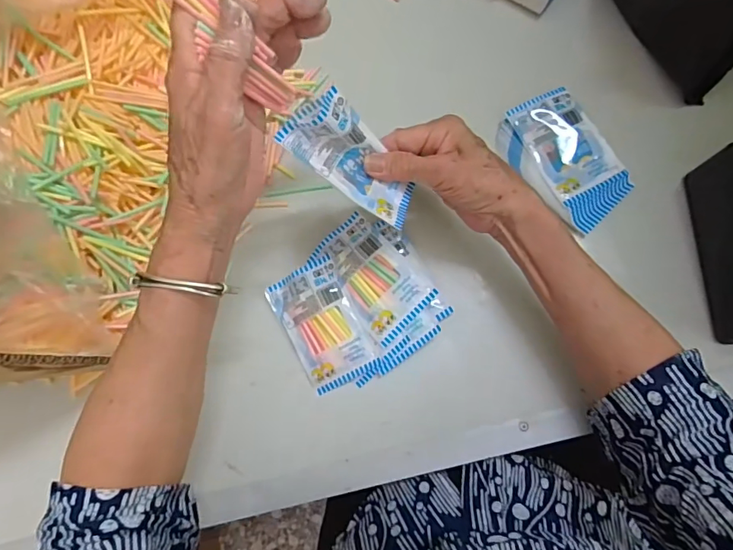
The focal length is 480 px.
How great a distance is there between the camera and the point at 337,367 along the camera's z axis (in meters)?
0.401

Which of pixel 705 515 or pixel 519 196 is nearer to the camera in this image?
pixel 705 515

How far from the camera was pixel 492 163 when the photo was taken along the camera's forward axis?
329 mm

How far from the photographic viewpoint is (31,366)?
0.312 m

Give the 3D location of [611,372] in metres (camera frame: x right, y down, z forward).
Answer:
(0.169, 0.067, 0.317)

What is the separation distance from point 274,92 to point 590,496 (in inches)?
16.33

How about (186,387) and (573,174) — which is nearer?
(186,387)

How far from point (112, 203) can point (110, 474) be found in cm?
23.6

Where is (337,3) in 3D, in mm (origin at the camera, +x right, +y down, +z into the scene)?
(-33, -319, 563)

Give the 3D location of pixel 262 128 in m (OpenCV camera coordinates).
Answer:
(-0.068, -0.097, 0.320)

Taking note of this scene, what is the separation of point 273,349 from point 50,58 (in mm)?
328

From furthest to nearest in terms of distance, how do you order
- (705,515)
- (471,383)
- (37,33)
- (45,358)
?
(37,33) → (471,383) → (45,358) → (705,515)

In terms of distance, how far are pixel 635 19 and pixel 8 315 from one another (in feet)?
1.952

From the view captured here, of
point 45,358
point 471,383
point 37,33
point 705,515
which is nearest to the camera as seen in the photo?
point 705,515

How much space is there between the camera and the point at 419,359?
0.401m

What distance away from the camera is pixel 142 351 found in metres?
0.284

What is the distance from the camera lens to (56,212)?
1.308ft

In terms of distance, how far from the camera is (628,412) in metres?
0.312

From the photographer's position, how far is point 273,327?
420mm

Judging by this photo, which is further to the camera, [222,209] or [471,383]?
[471,383]

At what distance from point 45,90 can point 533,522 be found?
550 millimetres

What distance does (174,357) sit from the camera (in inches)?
11.60

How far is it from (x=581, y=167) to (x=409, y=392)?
0.254 meters
